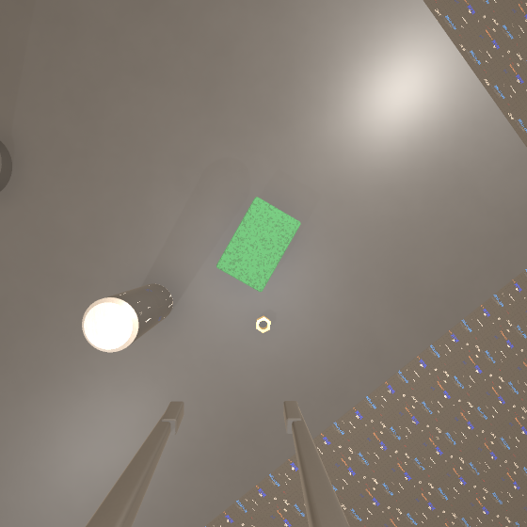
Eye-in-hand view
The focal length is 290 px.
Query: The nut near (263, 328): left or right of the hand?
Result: right
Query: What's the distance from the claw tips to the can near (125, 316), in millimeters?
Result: around 175 millimeters
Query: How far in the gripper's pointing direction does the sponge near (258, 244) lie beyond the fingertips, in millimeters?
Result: around 240 millimeters
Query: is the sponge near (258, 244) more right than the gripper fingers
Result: yes
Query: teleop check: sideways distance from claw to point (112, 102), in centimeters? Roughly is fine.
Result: 18 centimeters to the left
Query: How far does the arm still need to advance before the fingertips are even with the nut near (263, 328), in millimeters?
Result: around 261 millimeters
